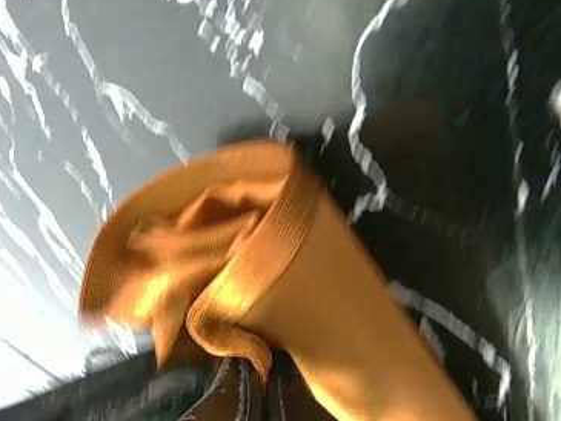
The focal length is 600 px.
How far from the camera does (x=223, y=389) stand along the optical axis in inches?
4.19

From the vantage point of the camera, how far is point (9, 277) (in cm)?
38.4

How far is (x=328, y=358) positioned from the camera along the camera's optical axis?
0.120 metres

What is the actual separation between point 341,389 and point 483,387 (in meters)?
0.033

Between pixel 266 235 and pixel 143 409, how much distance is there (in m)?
0.045

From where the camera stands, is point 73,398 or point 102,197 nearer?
point 73,398

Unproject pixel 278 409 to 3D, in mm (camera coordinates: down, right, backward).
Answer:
(33, 0, -97)

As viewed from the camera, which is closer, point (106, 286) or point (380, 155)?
point (380, 155)

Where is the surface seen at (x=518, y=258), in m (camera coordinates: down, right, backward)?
(0.008, 0.041, -0.104)

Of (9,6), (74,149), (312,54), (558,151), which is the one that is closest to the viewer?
(558,151)

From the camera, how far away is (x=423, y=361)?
0.413ft

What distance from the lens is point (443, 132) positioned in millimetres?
100

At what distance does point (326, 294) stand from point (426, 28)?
0.168ft

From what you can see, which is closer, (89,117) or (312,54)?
(312,54)

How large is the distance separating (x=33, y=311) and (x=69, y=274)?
133 millimetres

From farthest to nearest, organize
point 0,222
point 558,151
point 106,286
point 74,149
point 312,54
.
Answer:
point 0,222 > point 74,149 > point 106,286 > point 312,54 > point 558,151

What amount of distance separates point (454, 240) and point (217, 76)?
60 mm

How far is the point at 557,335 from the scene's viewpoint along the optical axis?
0.351 ft

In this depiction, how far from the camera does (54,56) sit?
0.571 ft

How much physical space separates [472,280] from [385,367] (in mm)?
25

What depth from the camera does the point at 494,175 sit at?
0.098 metres

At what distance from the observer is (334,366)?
121mm

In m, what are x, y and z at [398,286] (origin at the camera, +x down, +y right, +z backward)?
(0.016, 0.025, -0.129)
